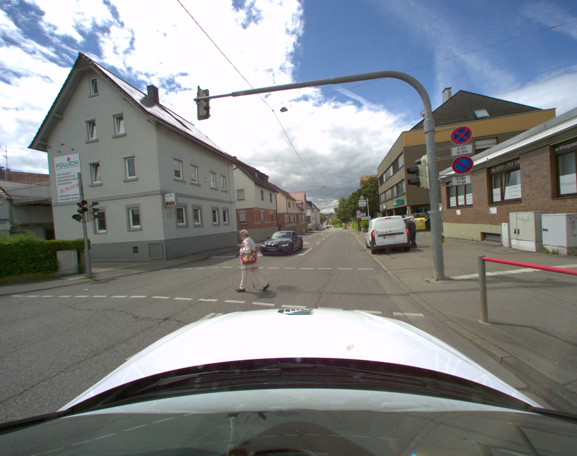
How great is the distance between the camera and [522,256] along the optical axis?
693 centimetres

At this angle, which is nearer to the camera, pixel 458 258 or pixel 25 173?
pixel 458 258

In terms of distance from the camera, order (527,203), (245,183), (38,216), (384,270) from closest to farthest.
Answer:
(384,270) < (527,203) < (38,216) < (245,183)

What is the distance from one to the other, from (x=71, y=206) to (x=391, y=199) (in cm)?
3402

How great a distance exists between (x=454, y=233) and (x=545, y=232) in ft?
23.8

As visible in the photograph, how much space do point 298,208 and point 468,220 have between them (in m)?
43.8

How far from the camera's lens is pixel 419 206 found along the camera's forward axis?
2637 cm

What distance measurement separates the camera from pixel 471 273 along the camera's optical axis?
213 inches

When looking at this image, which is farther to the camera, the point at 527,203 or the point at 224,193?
the point at 224,193

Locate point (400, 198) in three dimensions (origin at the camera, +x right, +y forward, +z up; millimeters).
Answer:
(13194, 26452, 3357)

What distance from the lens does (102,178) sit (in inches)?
553

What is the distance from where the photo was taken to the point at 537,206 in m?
7.94

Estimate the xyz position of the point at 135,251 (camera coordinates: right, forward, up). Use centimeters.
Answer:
(-1006, 1380, -156)

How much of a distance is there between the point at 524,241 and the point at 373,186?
123 ft

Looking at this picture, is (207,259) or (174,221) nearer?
(207,259)

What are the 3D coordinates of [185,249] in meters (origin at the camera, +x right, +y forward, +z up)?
(-7.32, 14.82, -1.52)

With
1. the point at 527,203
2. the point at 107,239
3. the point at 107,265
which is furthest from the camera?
the point at 107,239

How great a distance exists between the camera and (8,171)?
34.9 metres

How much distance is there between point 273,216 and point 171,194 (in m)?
21.3

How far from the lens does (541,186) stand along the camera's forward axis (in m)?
7.74

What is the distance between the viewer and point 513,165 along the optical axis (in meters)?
9.09

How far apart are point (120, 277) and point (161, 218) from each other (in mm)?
4830

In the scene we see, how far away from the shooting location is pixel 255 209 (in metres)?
27.5
